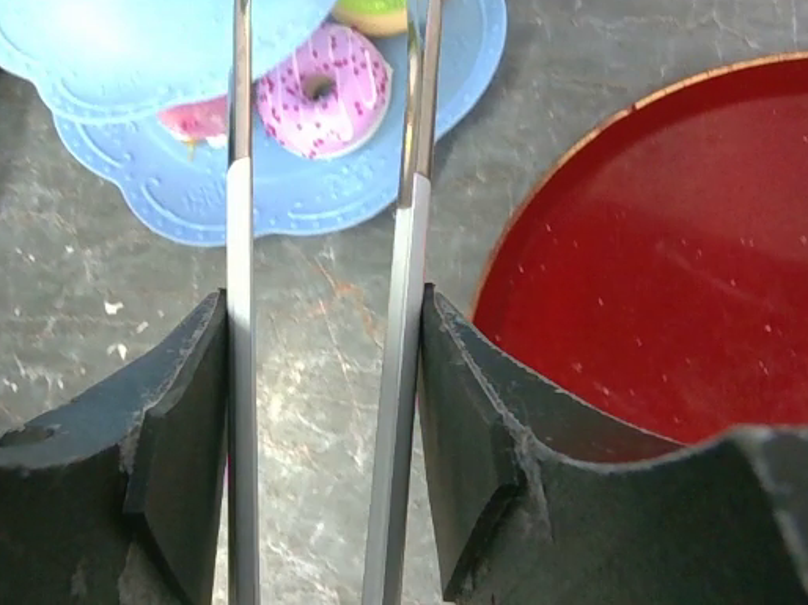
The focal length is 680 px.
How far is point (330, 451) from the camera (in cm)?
33.3
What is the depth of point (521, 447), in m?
0.072
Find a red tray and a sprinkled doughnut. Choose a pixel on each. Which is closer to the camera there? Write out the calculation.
Red tray: pixel (747, 267), depth ~ 29.6 cm
Sprinkled doughnut: pixel (321, 95), depth ~ 33.3 cm
Comparison: 29.6 < 33.3
Answer: red tray
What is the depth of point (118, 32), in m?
0.282
